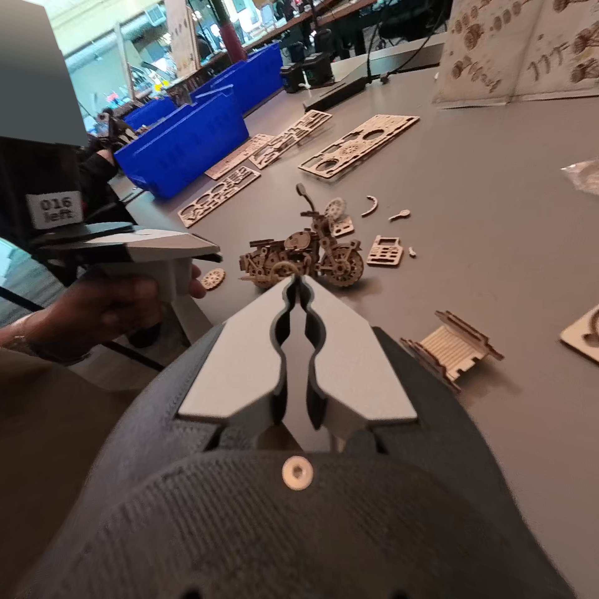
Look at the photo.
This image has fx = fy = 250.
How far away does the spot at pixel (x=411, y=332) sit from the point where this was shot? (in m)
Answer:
0.180 m
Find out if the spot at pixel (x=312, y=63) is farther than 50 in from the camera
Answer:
no
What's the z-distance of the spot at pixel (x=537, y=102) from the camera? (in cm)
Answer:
28.2 cm
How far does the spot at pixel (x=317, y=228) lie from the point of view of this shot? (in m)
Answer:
0.216 m
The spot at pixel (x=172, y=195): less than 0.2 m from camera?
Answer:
no
